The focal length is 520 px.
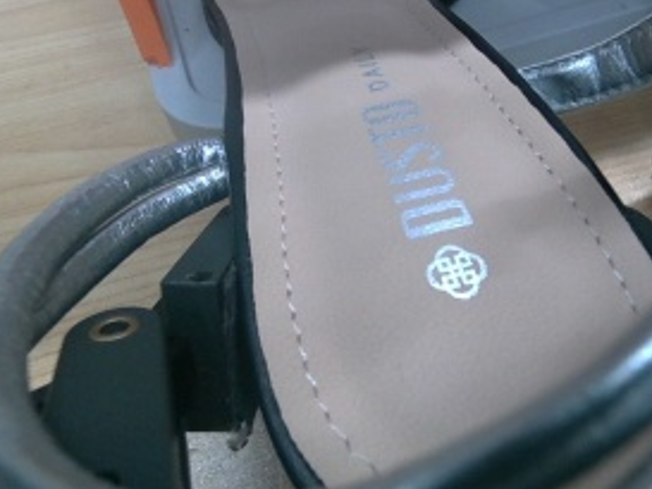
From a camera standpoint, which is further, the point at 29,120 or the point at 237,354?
the point at 29,120

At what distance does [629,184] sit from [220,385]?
0.110 metres

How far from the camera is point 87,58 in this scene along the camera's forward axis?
0.560 feet

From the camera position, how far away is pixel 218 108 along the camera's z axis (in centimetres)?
13.9

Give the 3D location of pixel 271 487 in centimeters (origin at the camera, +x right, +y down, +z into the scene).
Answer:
(-1.0, 4.7, 10.2)

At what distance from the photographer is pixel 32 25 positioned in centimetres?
18.1

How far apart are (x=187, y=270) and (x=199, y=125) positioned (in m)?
0.064

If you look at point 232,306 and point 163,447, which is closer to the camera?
point 163,447

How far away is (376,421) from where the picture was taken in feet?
0.193

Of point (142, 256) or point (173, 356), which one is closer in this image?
point (173, 356)

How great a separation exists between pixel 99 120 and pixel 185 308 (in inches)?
3.86

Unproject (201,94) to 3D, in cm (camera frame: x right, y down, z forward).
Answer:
(-3.2, -4.0, 14.2)

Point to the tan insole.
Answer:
[426,230]

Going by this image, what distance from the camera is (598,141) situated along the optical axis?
0.133 m

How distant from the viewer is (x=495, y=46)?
14.1cm

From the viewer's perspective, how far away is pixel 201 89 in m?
0.144

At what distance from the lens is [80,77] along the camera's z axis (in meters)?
0.166

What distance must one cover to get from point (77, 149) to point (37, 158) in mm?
11
